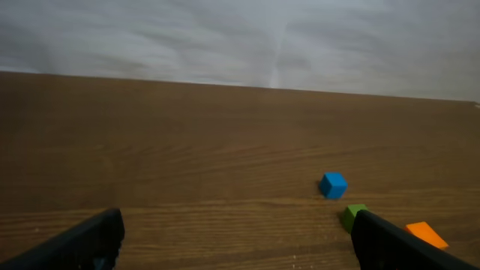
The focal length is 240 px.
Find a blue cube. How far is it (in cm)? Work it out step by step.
Position in the image: (334, 184)
Endpoints: (319, 185), (346, 185)
Span in pixels = 346 − 319 = 27 px
Real span ≈ 3.7 cm
Distance from the camera = focal length × real span ÷ span in pixels = 240 × 3.7 ÷ 27 = 32.9 cm
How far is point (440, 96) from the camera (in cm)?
81.6
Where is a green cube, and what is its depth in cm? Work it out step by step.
Position in the image: (349, 211)
Endpoints: (344, 226), (360, 204)
Span in pixels = √((360 − 344)² + (226 − 204)²) = 27 px
Real span ≈ 3.7 cm
Distance from the camera = focal length × real span ÷ span in pixels = 240 × 3.7 ÷ 27 = 32.9 cm
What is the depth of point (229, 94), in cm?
59.9
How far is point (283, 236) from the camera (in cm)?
29.1
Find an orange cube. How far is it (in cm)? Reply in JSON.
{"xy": [418, 229], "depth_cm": 30.5}
